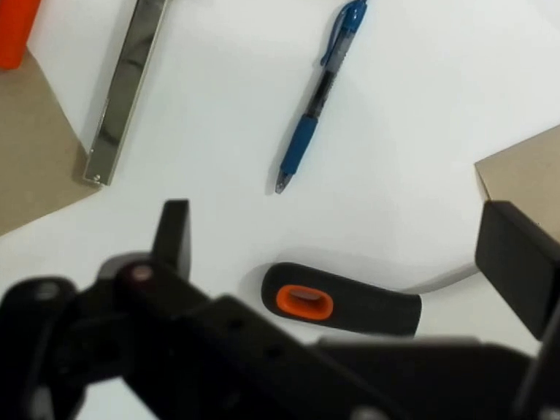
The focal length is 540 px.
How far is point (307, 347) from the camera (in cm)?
8.6
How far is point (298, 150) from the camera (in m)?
0.332
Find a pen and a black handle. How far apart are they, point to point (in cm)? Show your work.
Pen: at (322, 93), depth ≈ 32.8 cm
Black handle: at (366, 303), depth ≈ 34.3 cm
Difference across the image ≈ 13.6 cm
Depth difference = 34.3 − 32.8 = 1.5 cm
Straight-line distance = √(difference across the image² + depth difference²) = √(13.6² + 1.5²) = 13.7 cm
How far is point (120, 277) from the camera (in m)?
0.112
